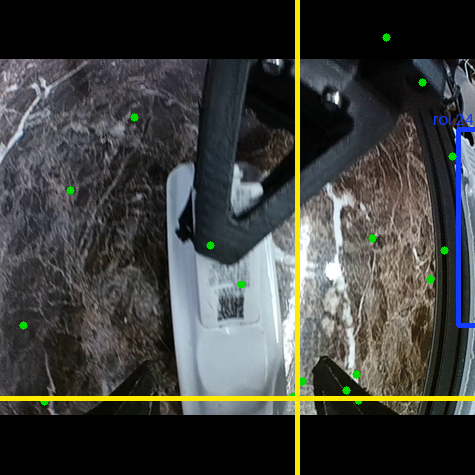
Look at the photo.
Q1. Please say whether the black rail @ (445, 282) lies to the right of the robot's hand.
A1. yes

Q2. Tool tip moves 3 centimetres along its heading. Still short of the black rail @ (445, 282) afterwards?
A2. yes

